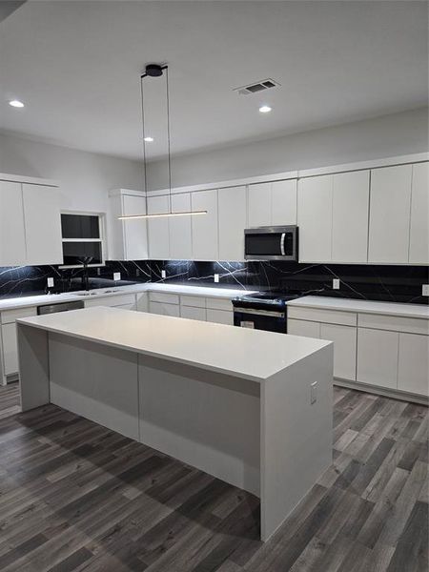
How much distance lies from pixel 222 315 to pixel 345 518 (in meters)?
3.03

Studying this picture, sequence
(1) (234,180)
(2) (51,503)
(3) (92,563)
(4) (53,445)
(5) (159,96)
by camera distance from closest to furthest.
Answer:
1. (3) (92,563)
2. (2) (51,503)
3. (4) (53,445)
4. (5) (159,96)
5. (1) (234,180)

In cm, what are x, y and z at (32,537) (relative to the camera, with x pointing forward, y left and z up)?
(205, 97, -133)

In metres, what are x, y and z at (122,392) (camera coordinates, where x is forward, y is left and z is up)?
(3.06, 0.73, -0.84)

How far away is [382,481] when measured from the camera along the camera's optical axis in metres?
2.48

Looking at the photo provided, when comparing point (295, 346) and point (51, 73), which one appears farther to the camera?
point (51, 73)

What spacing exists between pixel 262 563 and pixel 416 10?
309 centimetres

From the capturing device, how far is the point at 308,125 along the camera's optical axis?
444 centimetres

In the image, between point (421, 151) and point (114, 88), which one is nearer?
point (114, 88)

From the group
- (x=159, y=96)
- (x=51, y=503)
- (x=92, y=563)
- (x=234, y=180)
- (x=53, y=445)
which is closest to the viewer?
(x=92, y=563)

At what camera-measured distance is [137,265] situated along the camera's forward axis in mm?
6508

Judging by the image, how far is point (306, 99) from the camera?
3.62 metres

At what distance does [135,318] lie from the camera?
3.41 metres

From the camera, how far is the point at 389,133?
407 cm

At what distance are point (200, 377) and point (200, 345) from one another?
0.22 metres

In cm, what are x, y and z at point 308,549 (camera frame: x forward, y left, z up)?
(194, -47, -133)

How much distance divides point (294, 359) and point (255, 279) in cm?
321

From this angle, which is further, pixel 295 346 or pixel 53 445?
pixel 53 445

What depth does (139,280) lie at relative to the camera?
6.53m

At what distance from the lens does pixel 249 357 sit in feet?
7.29

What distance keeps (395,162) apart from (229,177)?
7.68ft

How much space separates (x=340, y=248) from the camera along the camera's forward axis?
4176mm

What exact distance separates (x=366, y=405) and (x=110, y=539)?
8.31ft
